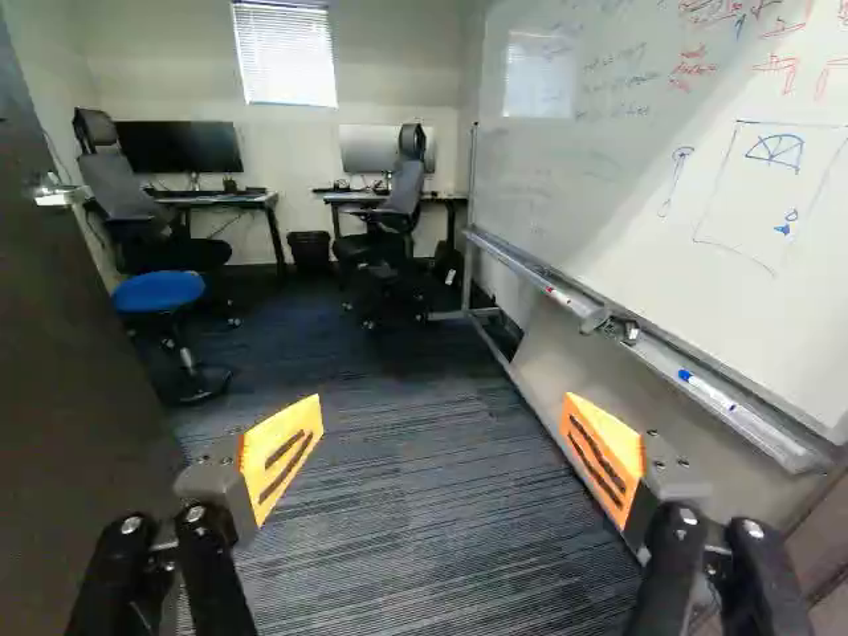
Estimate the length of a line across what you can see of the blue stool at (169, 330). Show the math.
True size ~ 60.0 cm
Edge pixels: (153, 274), (192, 403)
Size in the image = sqrt((192 - 153)**2 + (403 - 274)**2) = 135 px
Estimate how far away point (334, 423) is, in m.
1.419
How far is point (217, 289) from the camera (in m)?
2.715
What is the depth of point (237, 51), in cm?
236.9
